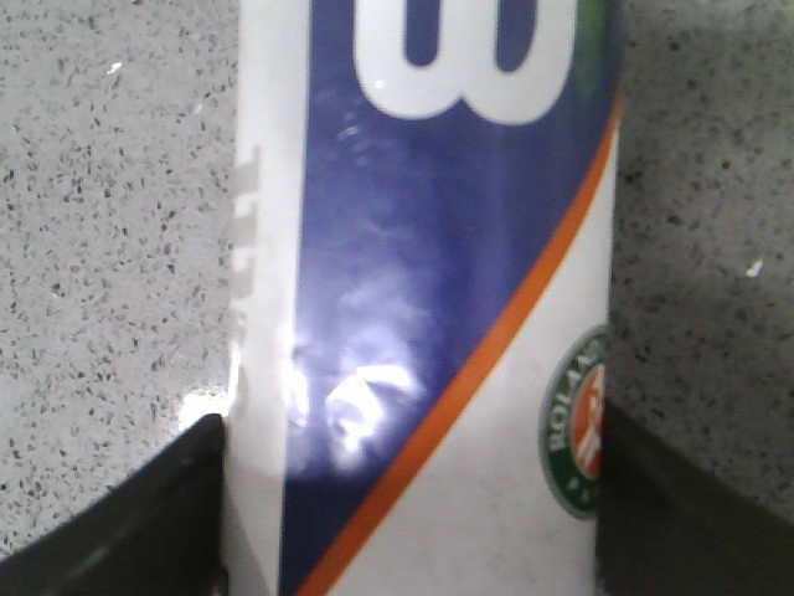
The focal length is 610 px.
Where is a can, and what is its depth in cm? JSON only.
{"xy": [428, 142], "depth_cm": 9.0}
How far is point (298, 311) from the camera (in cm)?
9.5
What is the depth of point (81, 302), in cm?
17.7
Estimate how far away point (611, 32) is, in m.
0.097
